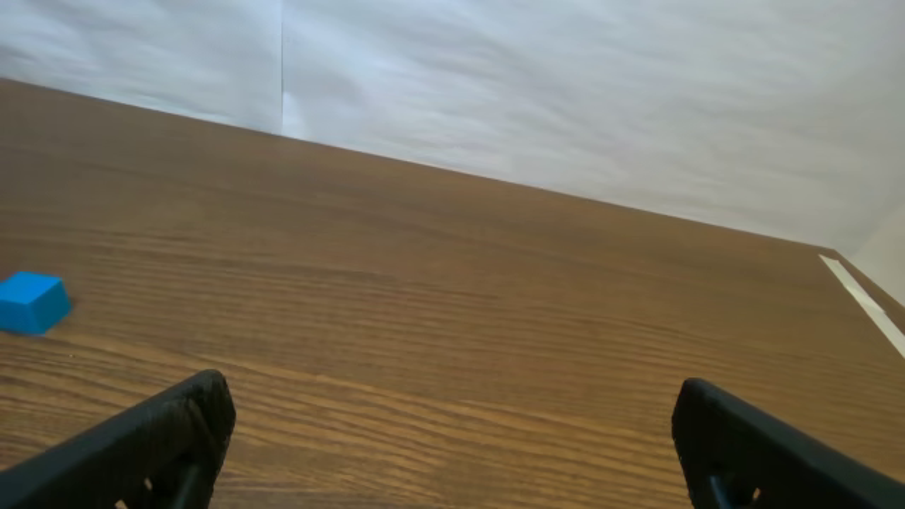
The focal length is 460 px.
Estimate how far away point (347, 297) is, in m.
0.375
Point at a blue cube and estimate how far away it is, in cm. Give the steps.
Position in the image: (30, 300)
Edges: (36, 273), (36, 335)
Apparent size = 335 - 273 = 62 px
Physical size ≈ 4.0 cm
Distance from the camera = focal length * physical size / apparent size = 460 * 4.0 / 62 = 29.7 cm
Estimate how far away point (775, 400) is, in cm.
37.4
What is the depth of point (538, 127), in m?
0.590
